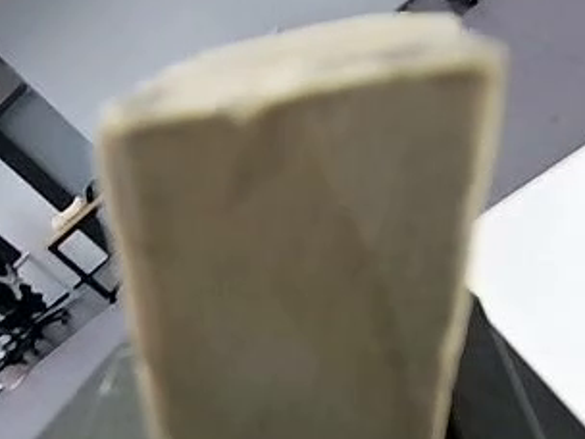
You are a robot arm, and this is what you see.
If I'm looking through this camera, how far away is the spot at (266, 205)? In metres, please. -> Estimated at 0.050 m.
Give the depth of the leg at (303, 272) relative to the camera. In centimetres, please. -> That's 5.3 cm.
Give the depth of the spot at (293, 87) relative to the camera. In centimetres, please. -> 4.7 cm from the camera.
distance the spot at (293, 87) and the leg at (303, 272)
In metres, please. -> Best guess: 0.016 m.
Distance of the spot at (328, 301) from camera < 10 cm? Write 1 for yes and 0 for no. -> 1
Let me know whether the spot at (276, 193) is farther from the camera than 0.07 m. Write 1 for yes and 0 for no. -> 0
